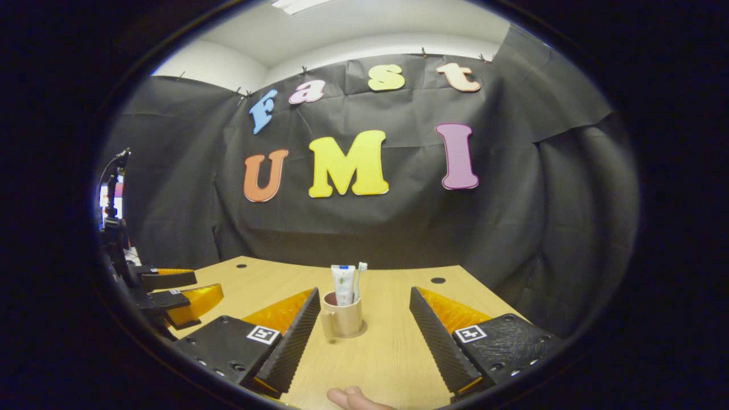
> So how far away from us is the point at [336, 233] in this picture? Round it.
Approximately 76 cm.
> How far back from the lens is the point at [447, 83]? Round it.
Approximately 67 cm.
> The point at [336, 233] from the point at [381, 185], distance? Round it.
Approximately 29 cm.
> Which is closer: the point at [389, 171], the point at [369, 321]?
The point at [369, 321].
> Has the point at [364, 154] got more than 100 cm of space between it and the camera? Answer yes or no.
No.
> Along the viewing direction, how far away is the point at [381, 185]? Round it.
Approximately 73 cm.
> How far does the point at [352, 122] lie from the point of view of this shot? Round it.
Approximately 79 cm.
